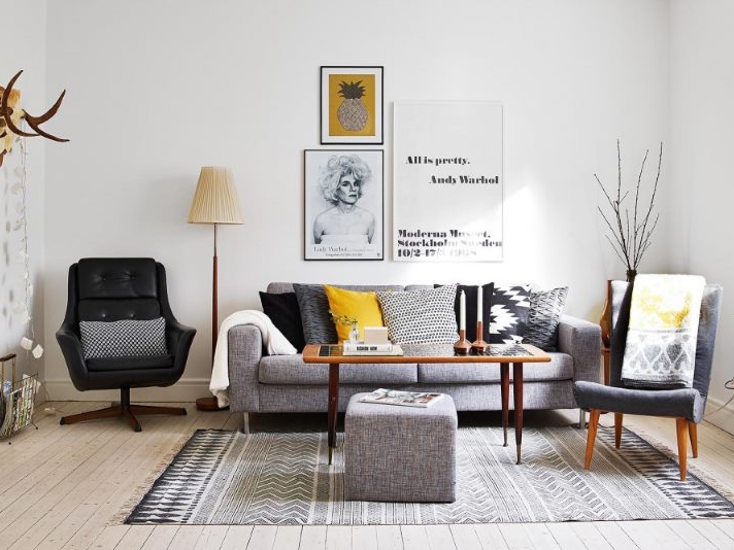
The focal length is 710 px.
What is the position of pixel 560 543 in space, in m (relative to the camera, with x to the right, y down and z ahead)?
(0.67, 0.93, 2.47)

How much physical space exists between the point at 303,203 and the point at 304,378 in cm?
138

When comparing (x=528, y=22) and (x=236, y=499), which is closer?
(x=236, y=499)

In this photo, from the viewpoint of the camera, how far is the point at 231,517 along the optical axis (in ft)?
8.86

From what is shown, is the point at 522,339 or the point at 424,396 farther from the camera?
the point at 522,339

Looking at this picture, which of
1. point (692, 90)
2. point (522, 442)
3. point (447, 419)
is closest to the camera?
point (447, 419)

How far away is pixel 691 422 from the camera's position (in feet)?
10.7

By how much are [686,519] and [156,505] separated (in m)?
2.04

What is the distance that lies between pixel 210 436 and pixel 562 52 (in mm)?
3340

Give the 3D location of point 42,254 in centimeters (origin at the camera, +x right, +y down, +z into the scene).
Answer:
(-215, -13, 475)

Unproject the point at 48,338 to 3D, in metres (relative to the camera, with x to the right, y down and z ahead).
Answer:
(-2.13, 0.42, 4.80)

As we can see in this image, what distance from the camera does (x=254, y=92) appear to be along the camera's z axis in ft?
15.6

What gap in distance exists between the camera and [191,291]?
15.7 feet

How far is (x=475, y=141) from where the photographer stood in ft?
15.7

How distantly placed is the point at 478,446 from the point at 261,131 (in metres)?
2.50

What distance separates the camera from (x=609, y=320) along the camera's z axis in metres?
3.78

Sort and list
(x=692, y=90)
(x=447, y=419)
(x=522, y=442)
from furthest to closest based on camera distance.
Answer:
(x=692, y=90) → (x=522, y=442) → (x=447, y=419)

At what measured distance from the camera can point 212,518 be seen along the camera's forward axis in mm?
2692

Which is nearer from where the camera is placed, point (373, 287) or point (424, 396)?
point (424, 396)

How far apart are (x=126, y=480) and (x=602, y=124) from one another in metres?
3.67

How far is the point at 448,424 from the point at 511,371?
125cm

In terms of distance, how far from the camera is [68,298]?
14.4ft

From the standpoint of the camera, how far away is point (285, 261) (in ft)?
15.7
